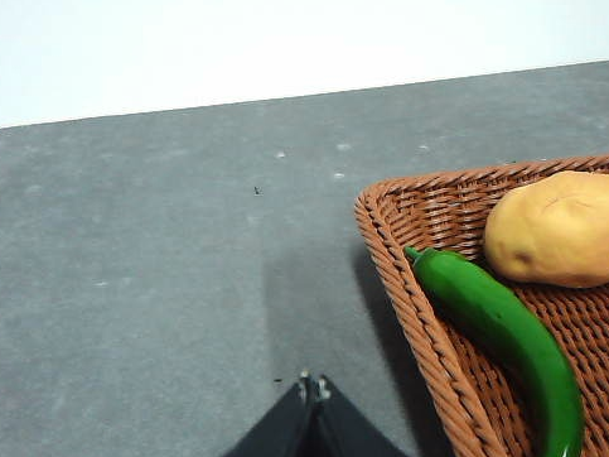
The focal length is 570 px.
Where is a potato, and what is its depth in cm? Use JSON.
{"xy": [571, 227], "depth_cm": 29.9}
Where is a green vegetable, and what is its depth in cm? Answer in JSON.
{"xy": [487, 312], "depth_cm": 27.7}
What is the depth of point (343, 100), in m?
0.726
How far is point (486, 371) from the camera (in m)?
0.281
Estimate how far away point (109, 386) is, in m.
0.312
